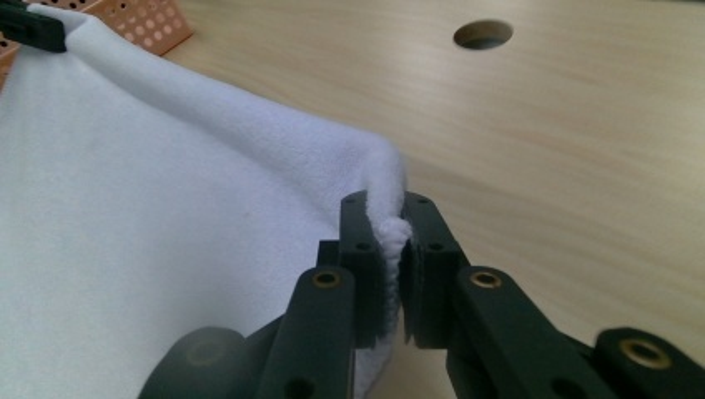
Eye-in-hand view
Looking through the camera, the surface at 110,349 is about 7.1 in away.
Looking through the camera, the surface at 305,64 is about 14.2 in away.
Looking through the camera, the surface at 363,88 is about 12.2 in away.
Looking through the camera, the surface at 660,167 is about 7.8 in away.
Looking through the camera, the surface at 612,165 is about 8.1 in away.
Looking through the camera, the surface at 424,45 is about 12.9 in away.
